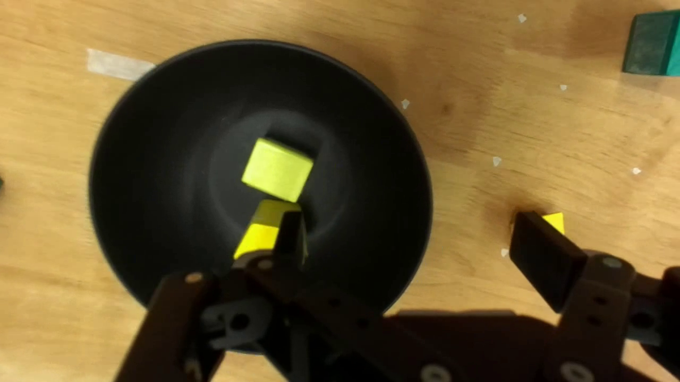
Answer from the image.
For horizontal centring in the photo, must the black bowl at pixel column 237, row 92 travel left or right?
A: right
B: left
A
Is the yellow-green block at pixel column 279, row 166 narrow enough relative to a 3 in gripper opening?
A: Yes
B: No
A
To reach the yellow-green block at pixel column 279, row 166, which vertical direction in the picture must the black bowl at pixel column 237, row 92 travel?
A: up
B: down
B
